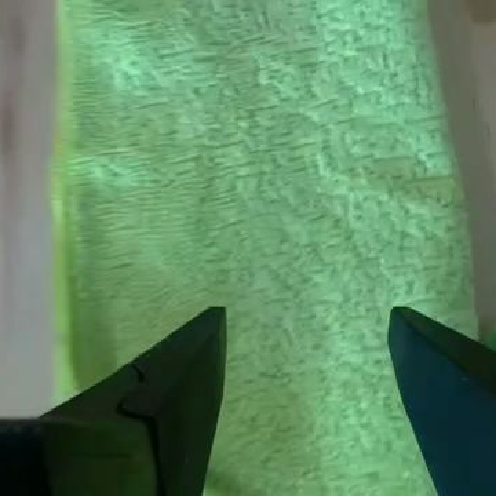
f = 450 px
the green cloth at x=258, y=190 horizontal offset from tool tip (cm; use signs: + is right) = -1.6
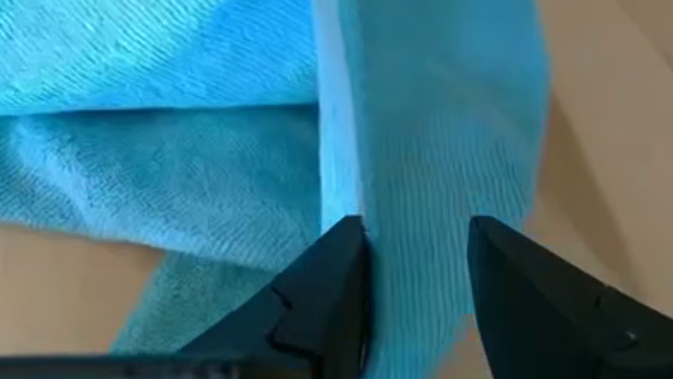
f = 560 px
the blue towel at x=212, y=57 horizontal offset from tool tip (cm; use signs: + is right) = -6.2
